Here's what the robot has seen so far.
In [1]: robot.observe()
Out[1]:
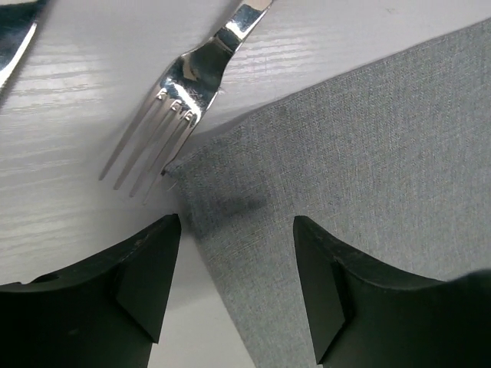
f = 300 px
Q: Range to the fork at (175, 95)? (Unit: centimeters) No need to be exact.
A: 13
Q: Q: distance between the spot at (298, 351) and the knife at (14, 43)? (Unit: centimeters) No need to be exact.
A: 24
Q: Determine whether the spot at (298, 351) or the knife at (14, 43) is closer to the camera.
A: knife at (14, 43)
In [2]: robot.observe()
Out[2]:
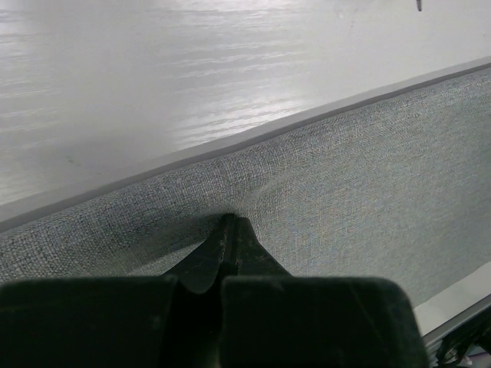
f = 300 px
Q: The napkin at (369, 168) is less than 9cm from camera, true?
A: no
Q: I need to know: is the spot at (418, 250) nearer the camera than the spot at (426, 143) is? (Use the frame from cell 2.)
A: no
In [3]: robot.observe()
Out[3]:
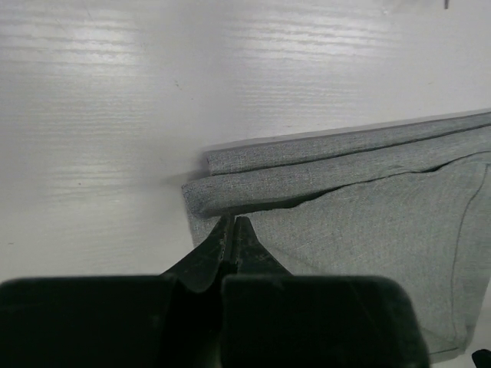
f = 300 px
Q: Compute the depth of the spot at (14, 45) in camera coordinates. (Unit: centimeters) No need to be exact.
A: 14
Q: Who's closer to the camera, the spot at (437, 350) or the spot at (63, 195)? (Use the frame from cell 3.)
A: spot at (63, 195)
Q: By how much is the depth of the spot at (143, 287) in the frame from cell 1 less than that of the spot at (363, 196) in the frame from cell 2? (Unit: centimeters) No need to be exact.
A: 8
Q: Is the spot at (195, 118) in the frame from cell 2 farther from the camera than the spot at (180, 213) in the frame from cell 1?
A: no
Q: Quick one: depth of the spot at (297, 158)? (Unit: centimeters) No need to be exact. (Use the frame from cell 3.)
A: 18
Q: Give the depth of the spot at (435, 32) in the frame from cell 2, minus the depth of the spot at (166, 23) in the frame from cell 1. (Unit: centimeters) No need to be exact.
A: 3
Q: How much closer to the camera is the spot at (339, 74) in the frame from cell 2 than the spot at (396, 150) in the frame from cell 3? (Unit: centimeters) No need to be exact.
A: 5
